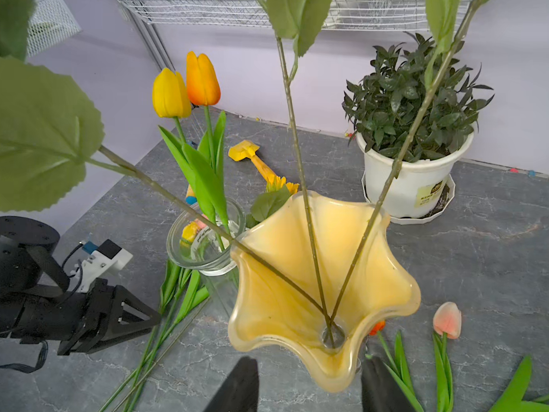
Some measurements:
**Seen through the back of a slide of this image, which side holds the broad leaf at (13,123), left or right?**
Right.

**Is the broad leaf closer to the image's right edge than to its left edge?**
No.

